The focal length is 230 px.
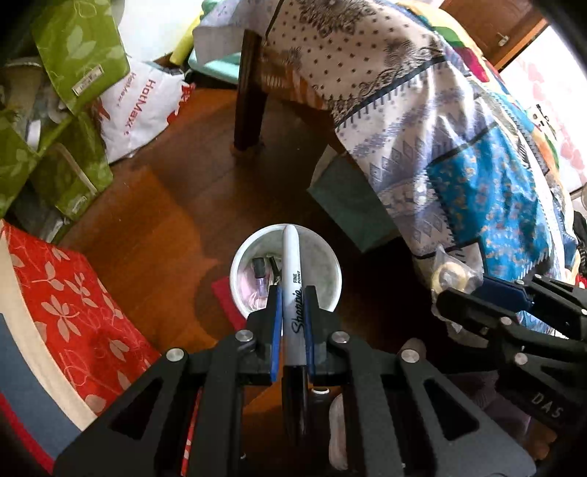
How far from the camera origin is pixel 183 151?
571 mm

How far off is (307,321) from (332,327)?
12mm

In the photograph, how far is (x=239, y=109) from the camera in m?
0.456

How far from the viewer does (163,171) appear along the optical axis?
54.1 cm

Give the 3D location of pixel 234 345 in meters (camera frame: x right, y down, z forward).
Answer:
(-0.021, 0.039, 0.073)

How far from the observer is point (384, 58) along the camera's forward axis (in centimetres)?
17.5

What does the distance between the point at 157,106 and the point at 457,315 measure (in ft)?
2.462

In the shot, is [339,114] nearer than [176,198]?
Yes

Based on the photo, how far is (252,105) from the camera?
44.6 cm

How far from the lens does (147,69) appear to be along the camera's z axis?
0.372 metres

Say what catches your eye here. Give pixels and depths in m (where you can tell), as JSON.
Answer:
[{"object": "wooden floor", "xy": [176, 205], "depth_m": 0.530}, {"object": "red floral box", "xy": [73, 312]}, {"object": "white bin", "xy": [240, 264], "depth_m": 0.370}, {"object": "marker", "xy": [291, 278], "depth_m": 0.124}, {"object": "bedspread", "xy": [421, 121], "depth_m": 0.204}]

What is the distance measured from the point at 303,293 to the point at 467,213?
251 millimetres

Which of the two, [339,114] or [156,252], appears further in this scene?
[156,252]

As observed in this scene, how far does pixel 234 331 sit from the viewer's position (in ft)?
1.604

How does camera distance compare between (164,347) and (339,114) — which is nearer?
(339,114)

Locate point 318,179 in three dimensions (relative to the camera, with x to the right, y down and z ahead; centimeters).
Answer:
(6.5, -15.4, 58.8)

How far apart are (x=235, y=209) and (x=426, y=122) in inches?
18.88

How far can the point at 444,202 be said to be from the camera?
0.244 m
